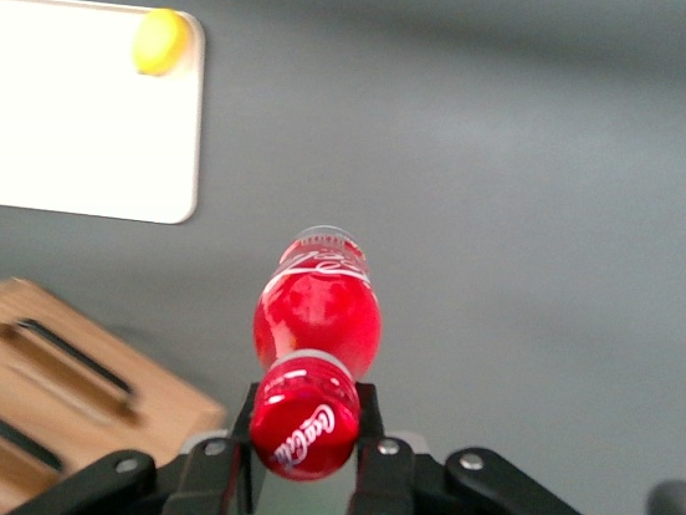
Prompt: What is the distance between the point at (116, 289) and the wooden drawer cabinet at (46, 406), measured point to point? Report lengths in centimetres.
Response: about 19.6 cm

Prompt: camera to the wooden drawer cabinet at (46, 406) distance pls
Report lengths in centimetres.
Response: about 47.3 cm

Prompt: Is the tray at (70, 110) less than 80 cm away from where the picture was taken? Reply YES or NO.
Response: YES

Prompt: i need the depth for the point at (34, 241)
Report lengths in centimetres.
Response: about 62.7 cm

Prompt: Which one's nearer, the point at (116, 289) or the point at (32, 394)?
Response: the point at (32, 394)

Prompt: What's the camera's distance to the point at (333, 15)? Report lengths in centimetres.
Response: about 57.3 cm

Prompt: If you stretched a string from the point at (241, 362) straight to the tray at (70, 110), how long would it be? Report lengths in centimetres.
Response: about 39.5 cm

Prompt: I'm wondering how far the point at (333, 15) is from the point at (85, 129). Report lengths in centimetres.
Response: about 34.5 cm

